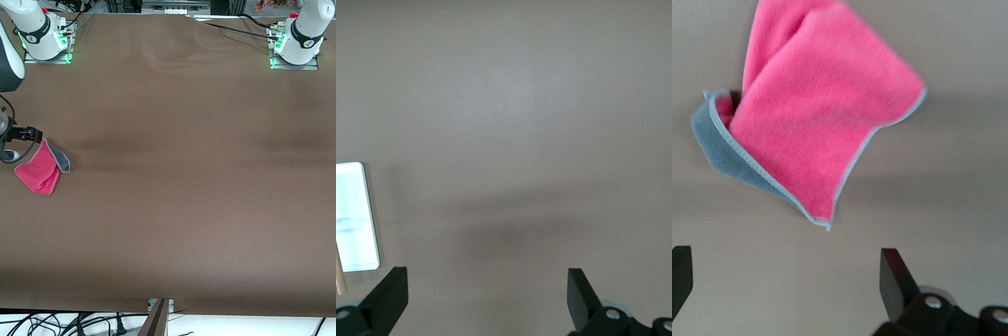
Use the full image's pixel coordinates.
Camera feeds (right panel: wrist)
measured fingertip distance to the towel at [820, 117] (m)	0.138
